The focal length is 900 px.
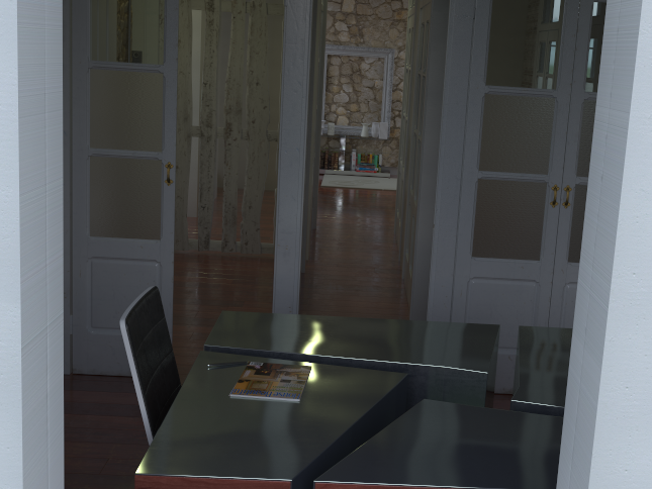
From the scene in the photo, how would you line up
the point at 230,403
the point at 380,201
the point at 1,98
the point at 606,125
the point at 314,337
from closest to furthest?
the point at 606,125 < the point at 1,98 < the point at 230,403 < the point at 314,337 < the point at 380,201

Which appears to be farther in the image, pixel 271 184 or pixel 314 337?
pixel 271 184

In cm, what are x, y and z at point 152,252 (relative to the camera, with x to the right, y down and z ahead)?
(-88, 4, 464)

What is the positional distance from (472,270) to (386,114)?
27.4 feet

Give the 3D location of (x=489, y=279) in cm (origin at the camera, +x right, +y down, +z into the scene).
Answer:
(85, 18, 461)

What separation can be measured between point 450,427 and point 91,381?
2572 mm

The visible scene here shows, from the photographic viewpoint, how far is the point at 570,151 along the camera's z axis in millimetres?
4440

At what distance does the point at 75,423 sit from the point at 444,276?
1903mm

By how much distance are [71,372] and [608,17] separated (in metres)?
3.90

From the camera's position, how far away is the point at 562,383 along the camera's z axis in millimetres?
3063

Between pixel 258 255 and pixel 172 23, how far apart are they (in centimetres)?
344

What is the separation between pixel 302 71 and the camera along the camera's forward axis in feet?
14.4

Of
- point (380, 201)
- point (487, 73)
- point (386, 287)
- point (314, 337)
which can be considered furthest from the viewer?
point (380, 201)

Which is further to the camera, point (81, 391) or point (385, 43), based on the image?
point (385, 43)

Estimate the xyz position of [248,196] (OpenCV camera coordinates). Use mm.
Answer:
(-639, -399, 7462)

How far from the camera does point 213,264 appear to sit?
7237mm

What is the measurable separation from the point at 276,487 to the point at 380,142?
10788 mm

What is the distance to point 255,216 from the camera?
7497 millimetres

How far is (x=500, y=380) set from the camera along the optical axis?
471 centimetres

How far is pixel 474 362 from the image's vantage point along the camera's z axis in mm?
3241

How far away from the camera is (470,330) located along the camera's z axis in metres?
3.61

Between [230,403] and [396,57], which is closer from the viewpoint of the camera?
[230,403]

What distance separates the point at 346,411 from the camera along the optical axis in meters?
2.76
